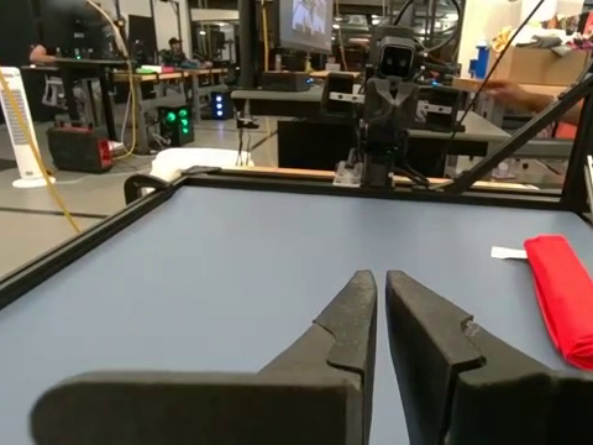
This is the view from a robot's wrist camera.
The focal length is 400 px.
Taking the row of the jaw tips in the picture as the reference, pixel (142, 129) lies above it.
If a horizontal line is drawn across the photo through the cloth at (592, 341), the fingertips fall above it.
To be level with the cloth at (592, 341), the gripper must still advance 18.2 centimeters.
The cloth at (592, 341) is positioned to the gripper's right.
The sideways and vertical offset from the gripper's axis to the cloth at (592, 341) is 19.6 centimeters to the right and 14.6 centimeters down.
